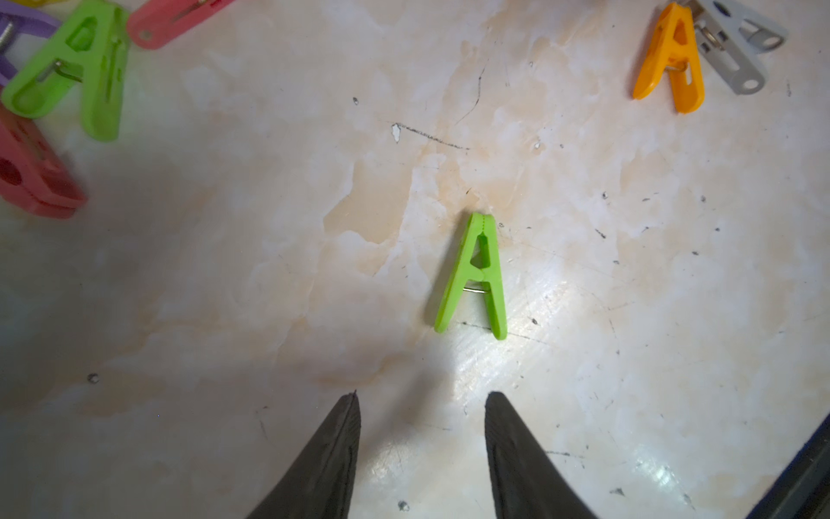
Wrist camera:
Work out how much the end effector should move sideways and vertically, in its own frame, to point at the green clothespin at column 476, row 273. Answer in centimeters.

2.4 cm right; 2.7 cm up

